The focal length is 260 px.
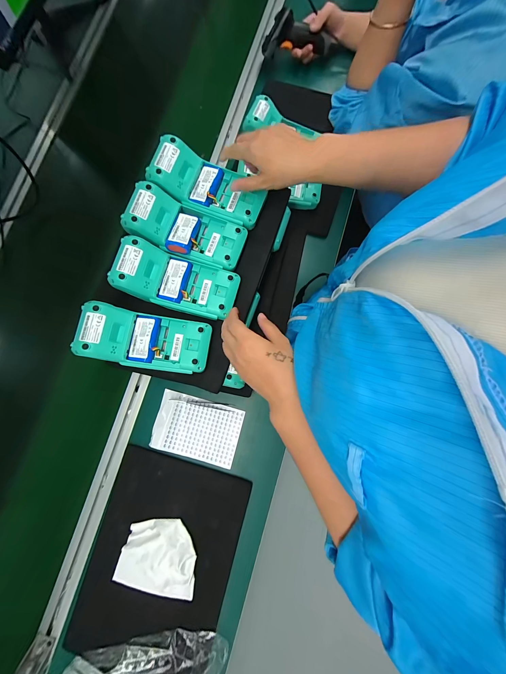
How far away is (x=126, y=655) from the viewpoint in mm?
426

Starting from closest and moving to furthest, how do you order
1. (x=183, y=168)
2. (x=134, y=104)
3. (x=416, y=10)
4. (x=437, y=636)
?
(x=437, y=636) < (x=183, y=168) < (x=416, y=10) < (x=134, y=104)

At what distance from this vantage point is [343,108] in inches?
19.38

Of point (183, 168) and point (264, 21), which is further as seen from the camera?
point (264, 21)

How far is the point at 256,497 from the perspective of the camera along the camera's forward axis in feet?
1.572

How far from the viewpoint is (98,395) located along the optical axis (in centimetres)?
125.4

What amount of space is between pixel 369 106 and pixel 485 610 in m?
0.629

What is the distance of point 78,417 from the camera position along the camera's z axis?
1.170 metres

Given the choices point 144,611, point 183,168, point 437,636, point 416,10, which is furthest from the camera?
point 416,10

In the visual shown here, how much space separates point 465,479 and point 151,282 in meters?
0.382

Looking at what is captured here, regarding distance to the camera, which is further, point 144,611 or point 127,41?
point 127,41

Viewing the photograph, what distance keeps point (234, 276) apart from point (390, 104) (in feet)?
1.207

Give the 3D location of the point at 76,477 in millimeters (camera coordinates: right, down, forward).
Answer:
(-705, 561, 1031)

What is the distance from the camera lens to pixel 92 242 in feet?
2.542

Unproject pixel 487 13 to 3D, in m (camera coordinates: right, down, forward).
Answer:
(0.280, -0.387, 0.310)

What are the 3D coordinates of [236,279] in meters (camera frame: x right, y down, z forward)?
(-0.025, -0.086, 0.388)

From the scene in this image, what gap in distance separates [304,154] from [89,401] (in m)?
1.339

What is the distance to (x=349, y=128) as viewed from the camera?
49.5 cm

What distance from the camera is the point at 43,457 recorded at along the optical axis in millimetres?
1023

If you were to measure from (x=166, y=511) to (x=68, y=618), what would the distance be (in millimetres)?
238

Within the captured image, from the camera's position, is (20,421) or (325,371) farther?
(20,421)

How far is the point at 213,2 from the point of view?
151.8 centimetres

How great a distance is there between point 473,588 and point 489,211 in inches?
7.16
